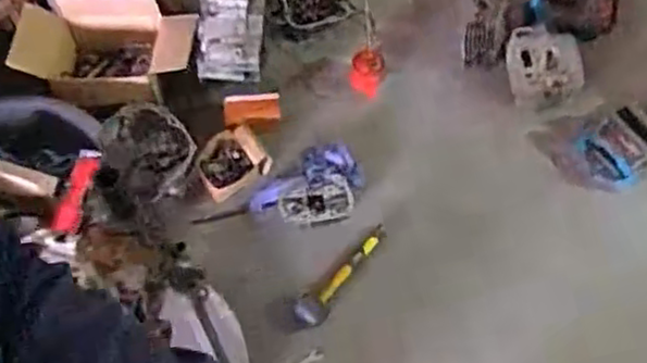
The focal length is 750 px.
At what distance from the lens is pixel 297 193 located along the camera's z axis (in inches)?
68.91

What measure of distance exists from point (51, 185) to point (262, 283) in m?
0.526

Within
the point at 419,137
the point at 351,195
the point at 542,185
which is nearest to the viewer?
the point at 351,195

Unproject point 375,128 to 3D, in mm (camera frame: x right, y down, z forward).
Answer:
(144, -146, 2145)

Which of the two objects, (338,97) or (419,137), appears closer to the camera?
(338,97)

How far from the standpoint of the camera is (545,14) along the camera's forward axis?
6.387 ft

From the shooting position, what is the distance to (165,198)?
1766mm

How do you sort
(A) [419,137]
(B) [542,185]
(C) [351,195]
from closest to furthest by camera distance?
(C) [351,195], (B) [542,185], (A) [419,137]

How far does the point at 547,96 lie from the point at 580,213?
12.37 inches

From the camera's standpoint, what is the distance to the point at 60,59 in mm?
1805

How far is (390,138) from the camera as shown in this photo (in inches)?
84.30

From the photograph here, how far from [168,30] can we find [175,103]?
0.563 ft

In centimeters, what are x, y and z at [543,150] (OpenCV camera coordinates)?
(55.3, -7.5, 194.4)

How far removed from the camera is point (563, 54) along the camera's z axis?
195.6 cm

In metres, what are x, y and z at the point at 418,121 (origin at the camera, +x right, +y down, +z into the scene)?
(0.257, -0.163, 2.101)

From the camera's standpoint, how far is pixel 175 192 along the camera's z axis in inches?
69.72

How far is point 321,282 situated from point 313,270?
0.130 feet

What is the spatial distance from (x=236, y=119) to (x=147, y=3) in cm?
33.8

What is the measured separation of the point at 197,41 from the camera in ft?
5.876

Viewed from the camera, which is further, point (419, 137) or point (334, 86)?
point (419, 137)

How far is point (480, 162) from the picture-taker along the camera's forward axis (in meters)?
1.980

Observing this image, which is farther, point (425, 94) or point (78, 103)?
point (425, 94)

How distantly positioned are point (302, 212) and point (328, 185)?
9.3 centimetres
